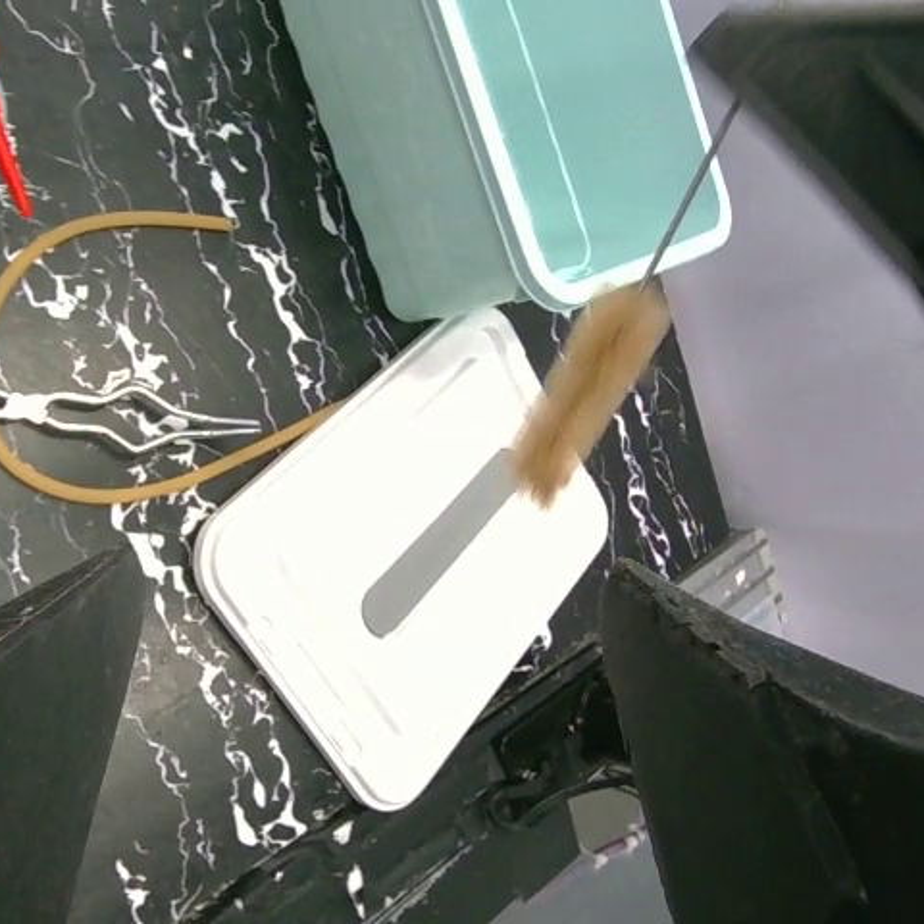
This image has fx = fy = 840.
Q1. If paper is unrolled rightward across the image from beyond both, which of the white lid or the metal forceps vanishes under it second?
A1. the white lid

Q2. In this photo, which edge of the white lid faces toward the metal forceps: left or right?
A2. left

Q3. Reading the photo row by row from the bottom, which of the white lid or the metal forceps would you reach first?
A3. the white lid

